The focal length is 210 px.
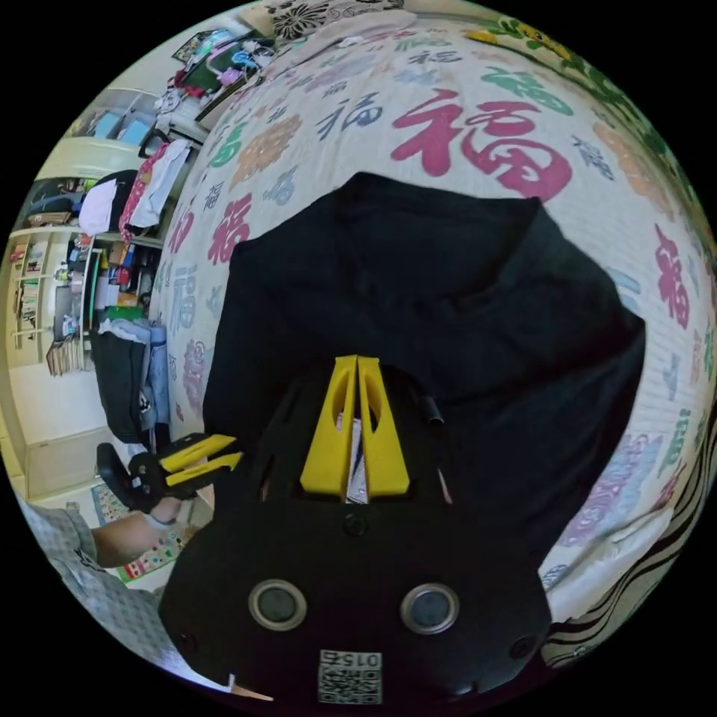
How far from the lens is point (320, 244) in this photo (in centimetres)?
16.3

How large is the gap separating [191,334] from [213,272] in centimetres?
11.4

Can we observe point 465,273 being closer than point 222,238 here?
Yes

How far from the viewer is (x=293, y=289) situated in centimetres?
17.8

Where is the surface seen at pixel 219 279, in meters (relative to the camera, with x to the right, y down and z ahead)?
(-0.192, -0.116, 0.234)

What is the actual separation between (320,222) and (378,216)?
56mm

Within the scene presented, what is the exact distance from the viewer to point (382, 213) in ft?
0.444

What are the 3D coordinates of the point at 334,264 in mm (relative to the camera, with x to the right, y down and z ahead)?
(-21, -82, 159)

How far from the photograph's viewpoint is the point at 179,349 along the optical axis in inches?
12.07

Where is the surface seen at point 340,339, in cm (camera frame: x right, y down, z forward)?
(-1.5, -2.0, 16.3)

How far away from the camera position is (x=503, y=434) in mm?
123

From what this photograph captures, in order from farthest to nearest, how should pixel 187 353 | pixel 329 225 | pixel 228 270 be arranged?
pixel 187 353
pixel 228 270
pixel 329 225

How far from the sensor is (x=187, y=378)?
29.9cm

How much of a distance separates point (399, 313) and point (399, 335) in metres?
0.016

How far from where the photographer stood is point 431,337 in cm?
13.7

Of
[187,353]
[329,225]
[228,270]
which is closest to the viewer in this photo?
[329,225]

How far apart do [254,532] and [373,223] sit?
185 mm

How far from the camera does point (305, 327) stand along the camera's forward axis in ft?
0.582

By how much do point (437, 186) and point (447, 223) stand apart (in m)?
0.037

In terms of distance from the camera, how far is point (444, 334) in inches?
5.23

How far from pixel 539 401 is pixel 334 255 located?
19.0cm

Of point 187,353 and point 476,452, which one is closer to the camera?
point 476,452

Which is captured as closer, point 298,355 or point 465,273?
point 465,273
